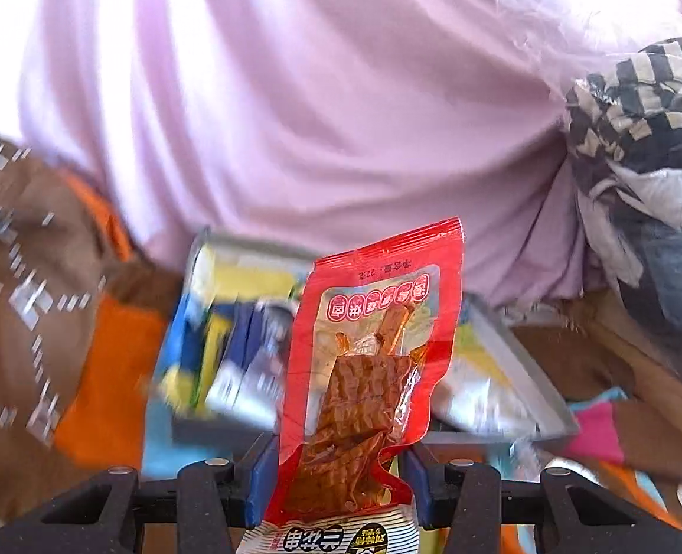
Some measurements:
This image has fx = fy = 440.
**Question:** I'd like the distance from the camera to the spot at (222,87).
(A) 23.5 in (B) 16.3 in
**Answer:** (B) 16.3 in

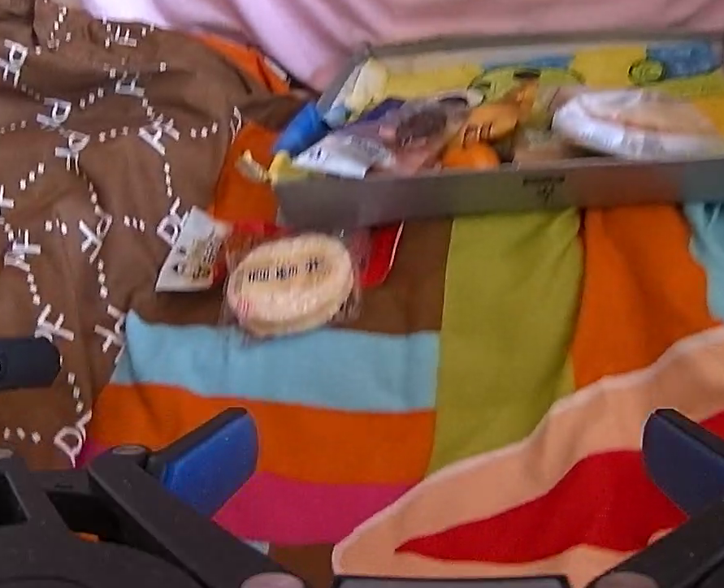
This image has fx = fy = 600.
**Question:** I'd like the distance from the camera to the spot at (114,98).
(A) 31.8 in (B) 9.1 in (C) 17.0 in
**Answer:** (C) 17.0 in

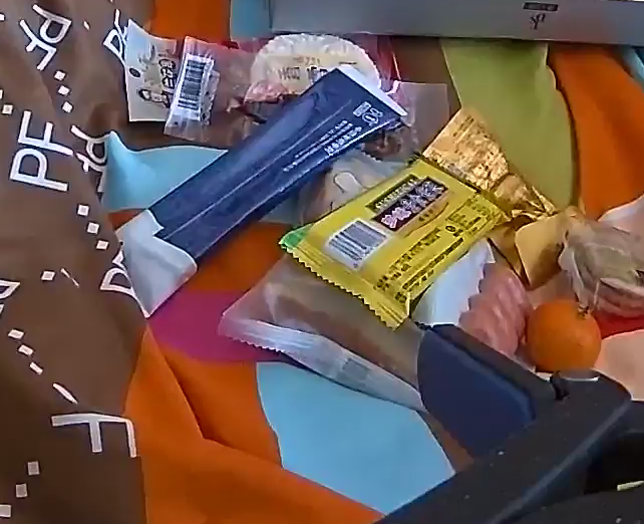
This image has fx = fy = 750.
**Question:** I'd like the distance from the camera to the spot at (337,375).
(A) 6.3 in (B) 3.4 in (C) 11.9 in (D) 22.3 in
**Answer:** (C) 11.9 in

